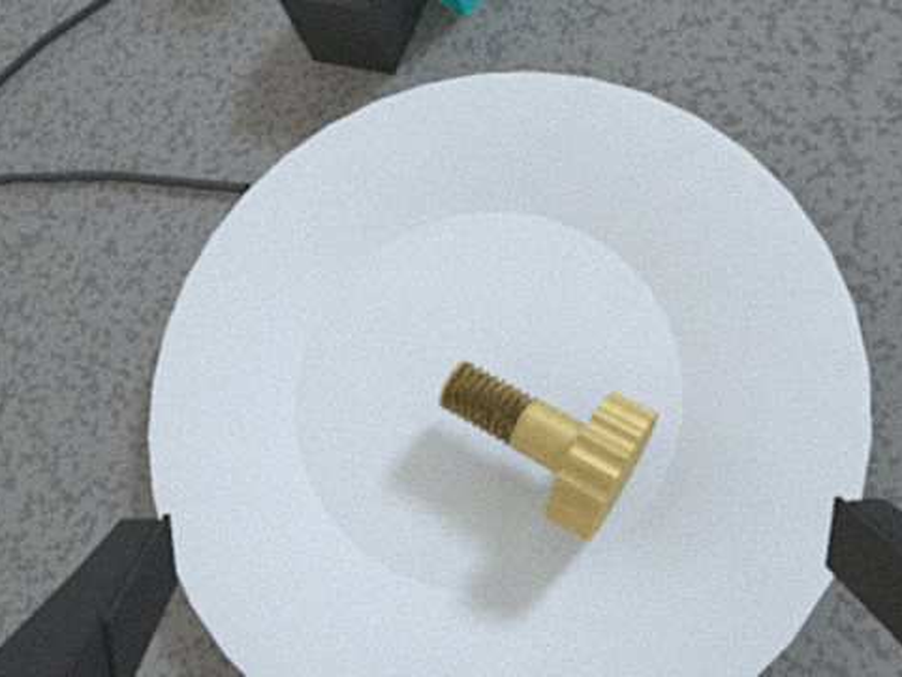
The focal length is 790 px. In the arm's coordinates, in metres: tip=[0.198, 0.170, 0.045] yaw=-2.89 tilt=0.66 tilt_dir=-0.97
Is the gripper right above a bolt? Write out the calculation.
Bolt: pixel (555, 439)
Spot straight below the gripper: (570, 578)
Error right in the image ≈ 0.001 m
Error up in the image ≈ 0.034 m
Image right, in the arm's axes = (cos(yaw), sin(yaw)) = (cos(-2.89), sin(-2.89)) = (-0.969, -0.249)
Image up, in the arm's axes = (-sin(yaw), cos(yaw)) = (0.249, -0.969)
Move = error right × image right + error up × image up = 0.001 × (-0.969, -0.249) + 0.034 × (0.249, -0.969) = (0.007, -0.033) m
Target = tip + move = (0.198, 0.170) + (0.007, -0.033) = (0.205, 0.137) m
Distance to move = √(0.007² + (-0.033)²) = 0.034 m
Lined up (within 0.02 m)? 0.034 ≥ 0.02, so no
